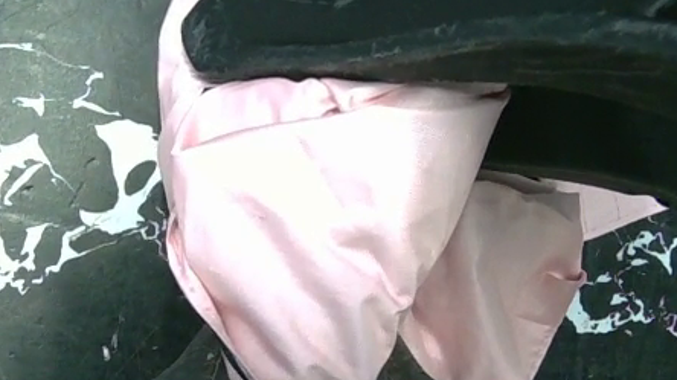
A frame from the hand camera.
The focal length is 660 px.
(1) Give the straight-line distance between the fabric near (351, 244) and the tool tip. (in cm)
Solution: Roughly 5 centimetres.
